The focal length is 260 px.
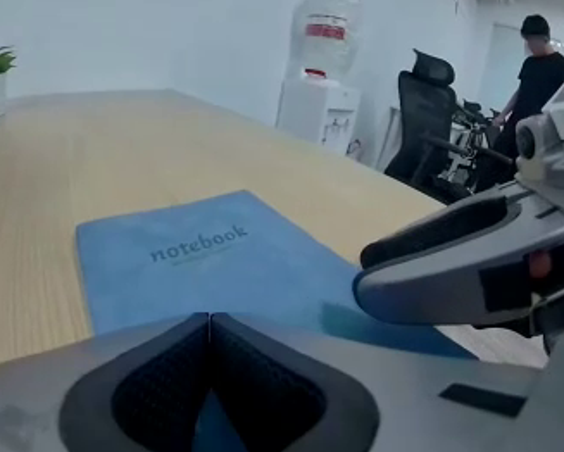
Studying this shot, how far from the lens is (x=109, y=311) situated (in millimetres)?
117

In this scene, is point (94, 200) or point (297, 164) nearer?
point (94, 200)

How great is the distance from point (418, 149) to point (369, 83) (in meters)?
0.684

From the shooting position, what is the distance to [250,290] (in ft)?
0.493

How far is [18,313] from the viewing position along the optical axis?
0.302ft

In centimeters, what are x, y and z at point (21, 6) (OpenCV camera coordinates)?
(-70.7, -63.5, 33.7)

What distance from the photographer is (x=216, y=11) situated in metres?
0.784

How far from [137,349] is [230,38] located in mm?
1151

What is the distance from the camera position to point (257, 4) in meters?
0.882

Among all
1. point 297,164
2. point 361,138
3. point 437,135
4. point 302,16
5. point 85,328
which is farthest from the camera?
point 361,138

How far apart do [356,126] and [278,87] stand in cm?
88.7

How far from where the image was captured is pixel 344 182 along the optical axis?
34.2cm

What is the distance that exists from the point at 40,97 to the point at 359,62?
69.47 inches

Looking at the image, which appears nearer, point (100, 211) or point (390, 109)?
point (100, 211)

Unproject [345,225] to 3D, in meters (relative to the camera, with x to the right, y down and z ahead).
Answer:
(0.059, 0.000, 0.251)

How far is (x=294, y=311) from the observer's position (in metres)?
0.152

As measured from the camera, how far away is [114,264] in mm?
131

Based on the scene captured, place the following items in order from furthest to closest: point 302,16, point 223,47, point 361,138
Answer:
point 361,138 > point 302,16 > point 223,47

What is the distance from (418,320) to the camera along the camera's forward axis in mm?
120

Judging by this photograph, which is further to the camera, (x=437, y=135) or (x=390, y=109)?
(x=390, y=109)

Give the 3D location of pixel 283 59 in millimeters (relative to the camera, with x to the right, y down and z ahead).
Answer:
(46, -796, 1132)

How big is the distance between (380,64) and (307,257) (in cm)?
207.0

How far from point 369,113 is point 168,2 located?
1.654 m
